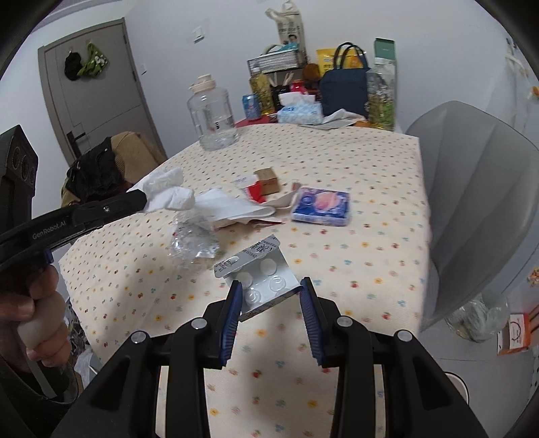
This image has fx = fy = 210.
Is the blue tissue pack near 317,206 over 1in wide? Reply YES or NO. YES.
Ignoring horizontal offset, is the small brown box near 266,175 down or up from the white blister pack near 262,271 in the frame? Up.
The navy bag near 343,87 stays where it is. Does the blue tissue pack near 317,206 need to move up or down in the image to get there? Up.
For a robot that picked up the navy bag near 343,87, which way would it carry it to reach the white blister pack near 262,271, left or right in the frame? Left.
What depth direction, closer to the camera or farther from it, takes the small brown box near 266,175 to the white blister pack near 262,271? Closer.
